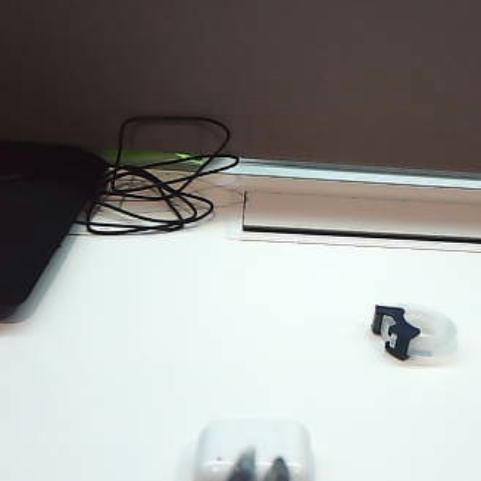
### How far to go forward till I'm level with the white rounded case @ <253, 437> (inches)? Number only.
6.5

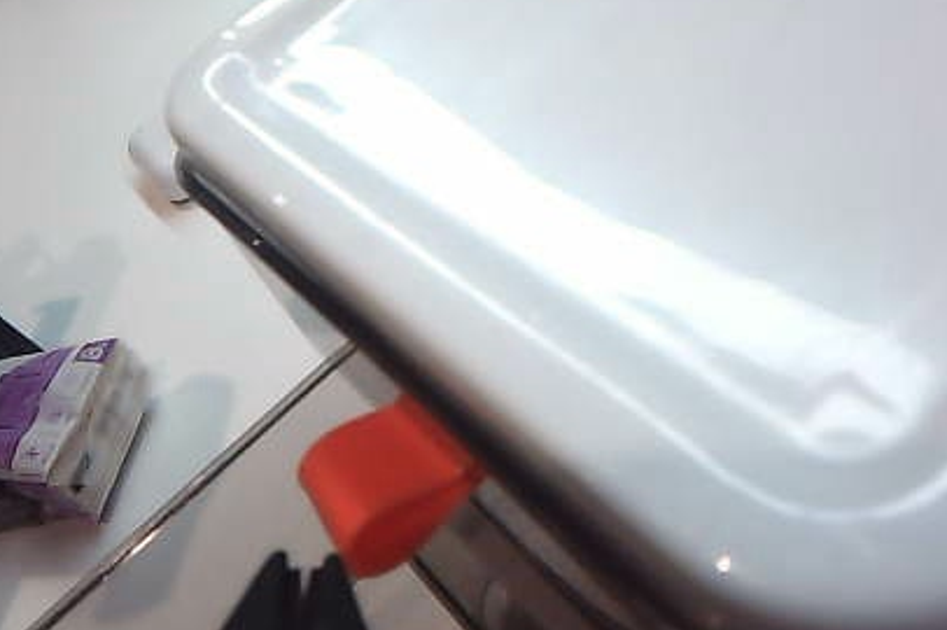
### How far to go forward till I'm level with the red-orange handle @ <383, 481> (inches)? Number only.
1.0

